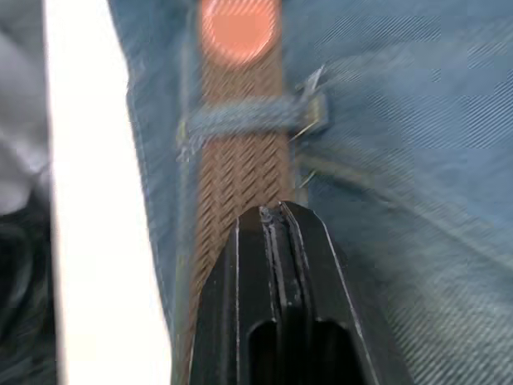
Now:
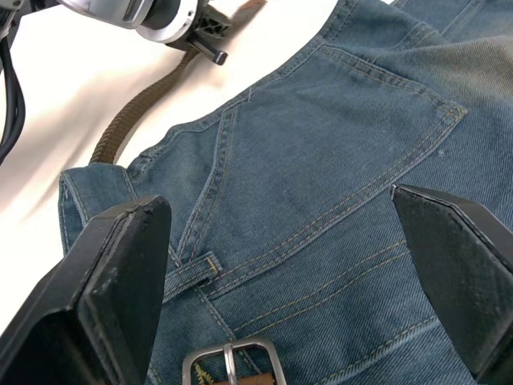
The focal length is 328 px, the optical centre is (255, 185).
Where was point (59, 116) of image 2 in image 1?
out of view
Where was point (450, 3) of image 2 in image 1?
out of view
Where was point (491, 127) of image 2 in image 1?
out of view
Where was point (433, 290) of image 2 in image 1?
on the gripper
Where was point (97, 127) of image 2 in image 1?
out of view
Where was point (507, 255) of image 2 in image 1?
on the gripper
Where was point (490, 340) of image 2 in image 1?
on the gripper
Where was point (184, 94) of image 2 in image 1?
out of view
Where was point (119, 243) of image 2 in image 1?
on the gripper
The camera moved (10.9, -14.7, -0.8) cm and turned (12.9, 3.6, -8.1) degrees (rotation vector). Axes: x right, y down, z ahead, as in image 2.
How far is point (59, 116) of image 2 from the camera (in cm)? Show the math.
Match in image 1: out of view, so can't triangulate
Depth by eye ≈ 36.2 cm
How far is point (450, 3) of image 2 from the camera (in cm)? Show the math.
Match in image 1: out of view, so can't triangulate
Depth by eye ≈ 34.0 cm
